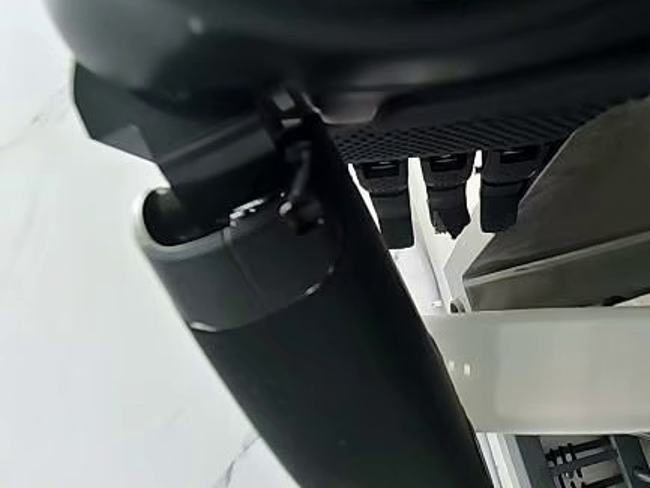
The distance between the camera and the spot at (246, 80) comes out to six centimetres.
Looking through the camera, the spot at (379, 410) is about seven centimetres away.
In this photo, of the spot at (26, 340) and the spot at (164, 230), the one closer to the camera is the spot at (164, 230).
